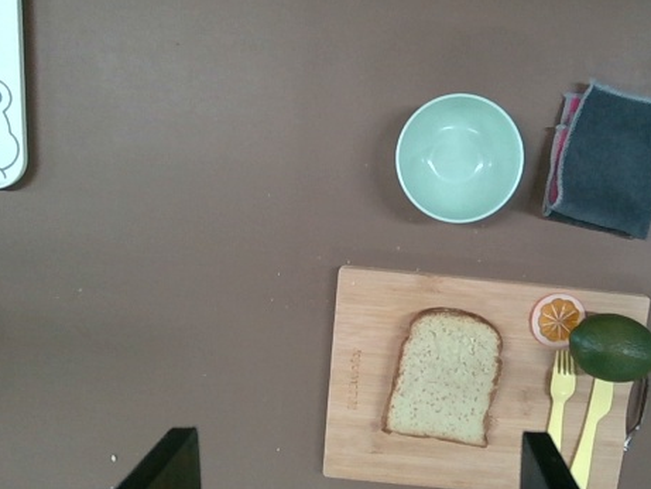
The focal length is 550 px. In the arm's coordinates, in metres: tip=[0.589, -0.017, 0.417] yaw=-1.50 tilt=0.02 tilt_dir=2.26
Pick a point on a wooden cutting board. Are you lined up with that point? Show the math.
Wooden cutting board: pixel (377, 303)
Spot straight below the gripper: (392, 252)
Gap right in the image: about -0.016 m
Gap up in the image: about -0.052 m
Image right, in the arm's axes = (cos(yaw), sin(yaw)) = (cos(-1.50), sin(-1.50)) = (0.071, -0.997)
Image up, in the arm's axes = (-sin(yaw), cos(yaw)) = (0.997, 0.071)
Move = gap right * image right + gap up * image up = -0.016 * (0.071, -0.997) + (-0.052) * (0.997, 0.071) = (-0.053, 0.012) m
Goal = tip + move = (0.589, -0.017) + (-0.053, 0.012) = (0.536, -0.005) m
Length of the move = sqrt((-0.053)^2 + 0.012^2) = 0.054 m
Lined up (within 0.02 m)? 0.054 >= 0.02, so no
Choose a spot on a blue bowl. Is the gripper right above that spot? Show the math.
Blue bowl: pixel (459, 151)
Spot straight below the gripper: (392, 252)
Gap right in the image: about 0.069 m
Gap up in the image: about 0.103 m
Image right, in the arm's axes = (cos(yaw), sin(yaw)) = (cos(-1.50), sin(-1.50)) = (0.071, -0.997)
Image up, in the arm's axes = (-sin(yaw), cos(yaw)) = (0.997, 0.071)
Move = gap right * image right + gap up * image up = 0.069 * (0.071, -0.997) + 0.103 * (0.997, 0.071) = (0.108, -0.061) m
Goal = tip + move = (0.589, -0.017) + (0.108, -0.061) = (0.697, -0.078) m
Length of the move = sqrt(0.108^2 + (-0.061)^2) = 0.124 m
Lined up (within 0.02 m)? 0.124 >= 0.02, so no
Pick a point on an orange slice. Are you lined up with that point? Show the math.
Orange slice: pixel (557, 314)
Spot straight below the gripper: (392, 252)
Gap right in the image: about 0.171 m
Gap up in the image: about -0.065 m
Image right, in the arm's axes = (cos(yaw), sin(yaw)) = (cos(-1.50), sin(-1.50)) = (0.071, -0.997)
Image up, in the arm's axes = (-sin(yaw), cos(yaw)) = (0.997, 0.071)
Move = gap right * image right + gap up * image up = 0.171 * (0.071, -0.997) + (-0.065) * (0.997, 0.071) = (-0.053, -0.175) m
Goal = tip + move = (0.589, -0.017) + (-0.053, -0.175) = (0.536, -0.192) m
Length of the move = sqrt((-0.053)^2 + (-0.175)^2) = 0.183 m
Lined up (within 0.02 m)? 0.183 >= 0.02, so no
